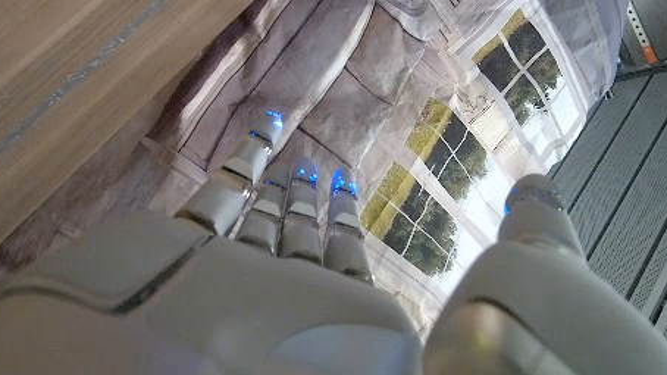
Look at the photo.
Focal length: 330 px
Question: Could you tell me how far apart pixel (x=41, y=184) and pixel (x=63, y=71) really are?
Answer: 25.3 centimetres

Question: At what distance from the camera does pixel (x=663, y=231) appear?
Answer: 133.1 centimetres

Question: How far is pixel (x=429, y=208) from me, looking through this camera?
Answer: 74.7 centimetres

Question: What distance is pixel (x=152, y=191) from the camera at?
Answer: 56.2 centimetres

